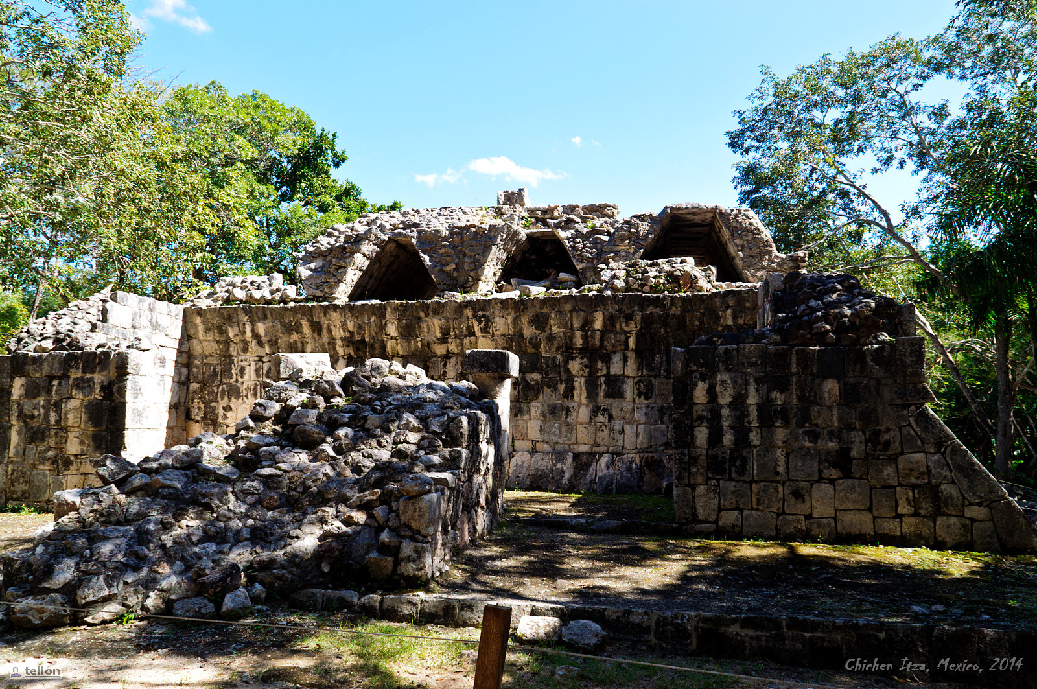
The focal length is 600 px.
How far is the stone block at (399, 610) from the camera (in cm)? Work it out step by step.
Endpoints: (381, 608), (419, 608)
Physical size: about 25.7 cm
Apparent size = 419 - 381 = 38 px
Depth = focal length * physical size / apparent size = 600 * 25.7 / 38 = 405.8 cm
